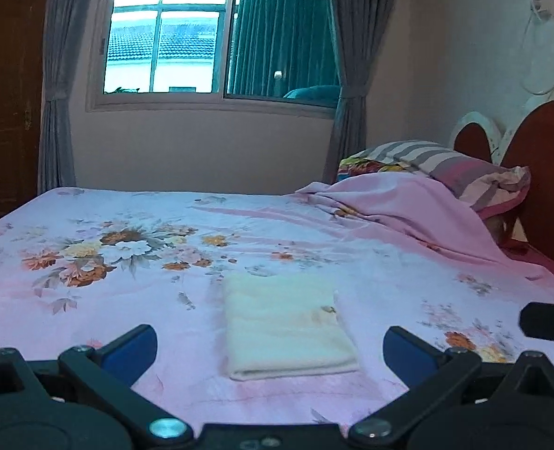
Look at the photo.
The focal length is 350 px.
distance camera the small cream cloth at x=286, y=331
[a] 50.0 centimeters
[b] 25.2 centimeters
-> a
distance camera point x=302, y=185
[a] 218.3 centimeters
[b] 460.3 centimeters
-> a
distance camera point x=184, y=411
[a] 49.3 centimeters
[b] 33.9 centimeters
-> b
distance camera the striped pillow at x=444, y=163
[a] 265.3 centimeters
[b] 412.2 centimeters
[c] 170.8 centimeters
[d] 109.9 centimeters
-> d
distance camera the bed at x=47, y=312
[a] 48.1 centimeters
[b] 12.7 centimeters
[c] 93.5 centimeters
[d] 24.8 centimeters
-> a
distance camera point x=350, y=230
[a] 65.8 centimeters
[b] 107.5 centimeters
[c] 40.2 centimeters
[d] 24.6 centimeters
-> b
